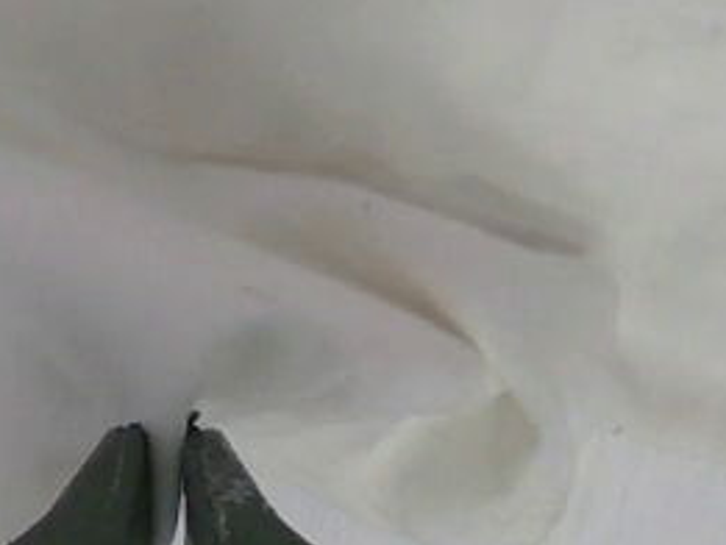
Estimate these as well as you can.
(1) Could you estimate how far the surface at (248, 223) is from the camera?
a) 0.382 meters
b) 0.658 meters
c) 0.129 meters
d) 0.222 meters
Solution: d)
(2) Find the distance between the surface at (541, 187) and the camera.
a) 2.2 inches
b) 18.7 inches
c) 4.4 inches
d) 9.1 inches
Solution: d)
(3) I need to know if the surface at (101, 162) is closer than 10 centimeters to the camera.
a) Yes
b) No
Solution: b)
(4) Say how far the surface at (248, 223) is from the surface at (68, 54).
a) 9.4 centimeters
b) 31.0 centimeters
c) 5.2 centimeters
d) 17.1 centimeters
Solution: c)
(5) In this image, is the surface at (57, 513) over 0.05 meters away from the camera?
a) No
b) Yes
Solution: b)
